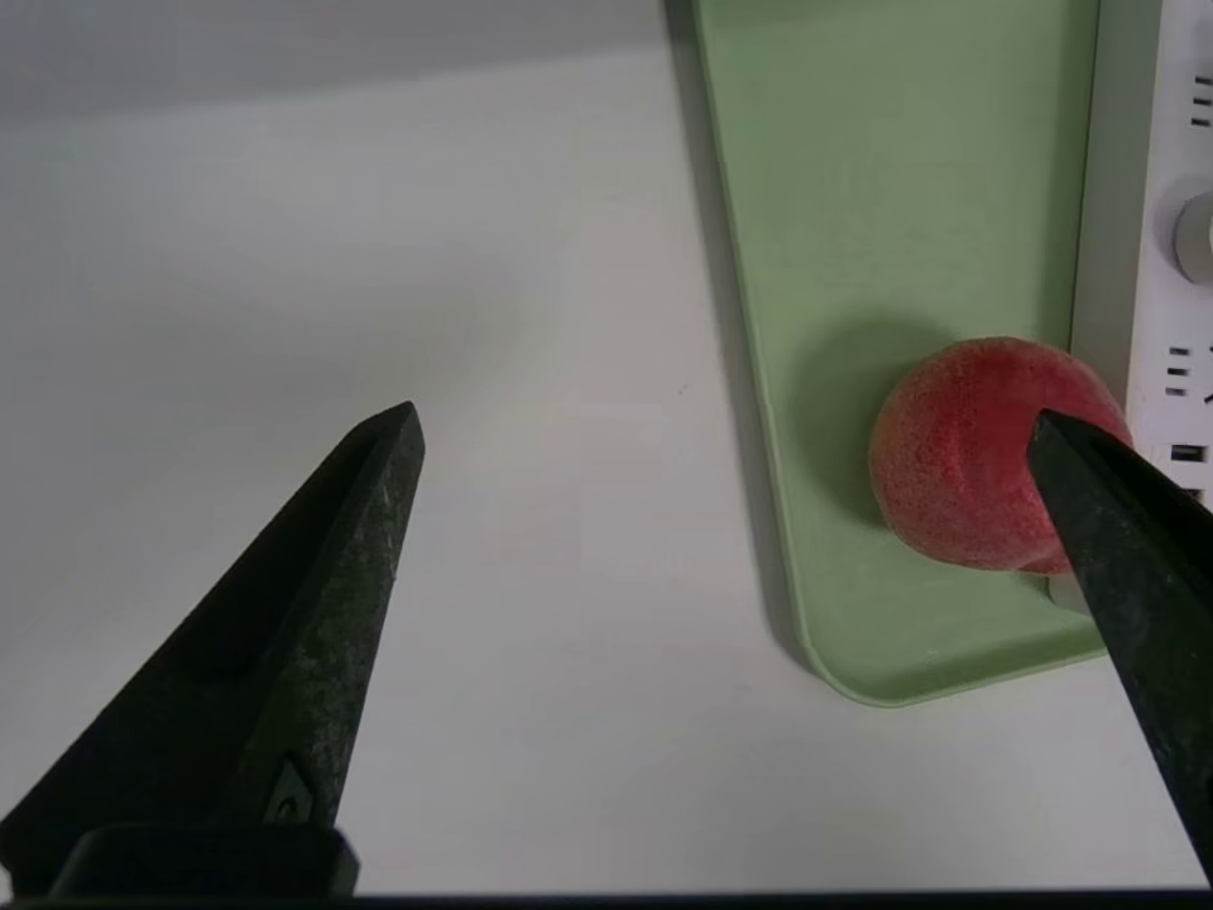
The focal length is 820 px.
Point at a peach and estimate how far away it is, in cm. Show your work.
Pixel: (965, 456)
Edges: (969, 567), (1024, 340)
Size in the image = sqrt((1024 - 969)^2 + (567 - 340)^2) = 234 px
Real size ≈ 6.5 cm
Distance from the camera = focal length * real size / size in the image = 820 * 6.5 / 234 = 22.8 cm
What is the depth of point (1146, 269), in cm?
25.2
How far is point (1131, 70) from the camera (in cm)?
25.9
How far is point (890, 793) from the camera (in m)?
0.284
